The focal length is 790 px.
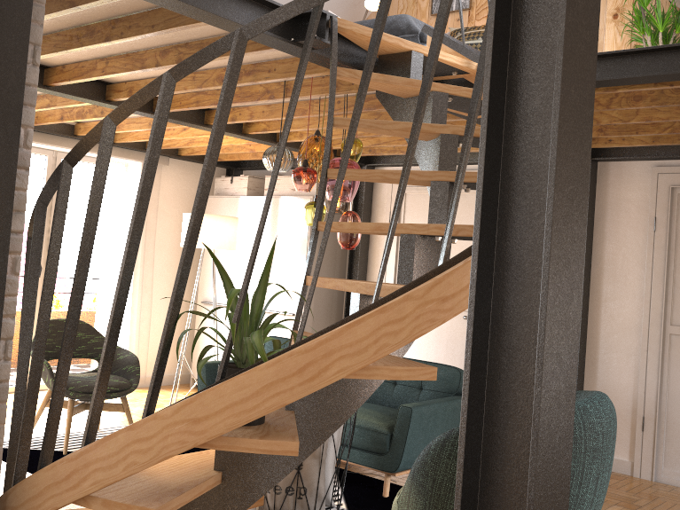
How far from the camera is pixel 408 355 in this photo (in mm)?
7178

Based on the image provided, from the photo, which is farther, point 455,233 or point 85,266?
point 455,233

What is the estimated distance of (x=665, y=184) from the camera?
576 centimetres

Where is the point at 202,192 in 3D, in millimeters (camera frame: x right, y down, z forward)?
(-406, -184, 2323)

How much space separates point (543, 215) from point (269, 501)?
332cm

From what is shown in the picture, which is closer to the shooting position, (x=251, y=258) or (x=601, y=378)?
(x=251, y=258)

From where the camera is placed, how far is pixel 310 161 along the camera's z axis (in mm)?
4652

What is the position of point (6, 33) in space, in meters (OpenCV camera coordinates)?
(-1.05, -0.70, 2.48)

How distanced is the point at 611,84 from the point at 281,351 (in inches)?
93.1

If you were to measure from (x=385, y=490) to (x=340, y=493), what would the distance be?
276 mm

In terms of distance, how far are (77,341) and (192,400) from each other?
4.01 metres

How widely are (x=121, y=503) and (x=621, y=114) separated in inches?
146

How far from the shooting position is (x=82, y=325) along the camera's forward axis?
19.8 ft

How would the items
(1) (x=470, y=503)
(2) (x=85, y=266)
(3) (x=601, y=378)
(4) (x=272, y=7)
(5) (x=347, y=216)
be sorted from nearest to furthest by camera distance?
1. (1) (x=470, y=503)
2. (2) (x=85, y=266)
3. (4) (x=272, y=7)
4. (5) (x=347, y=216)
5. (3) (x=601, y=378)

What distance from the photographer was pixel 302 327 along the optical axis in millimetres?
2285

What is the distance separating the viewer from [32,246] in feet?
9.16

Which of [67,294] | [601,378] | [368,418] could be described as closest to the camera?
[368,418]

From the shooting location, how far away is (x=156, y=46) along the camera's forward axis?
4.26 meters

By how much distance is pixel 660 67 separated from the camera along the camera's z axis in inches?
141

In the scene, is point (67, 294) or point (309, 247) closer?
point (309, 247)

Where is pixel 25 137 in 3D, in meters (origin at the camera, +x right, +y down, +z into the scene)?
(-1.06, -0.40, 2.66)

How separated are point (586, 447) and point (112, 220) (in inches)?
226

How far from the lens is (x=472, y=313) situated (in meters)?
1.28
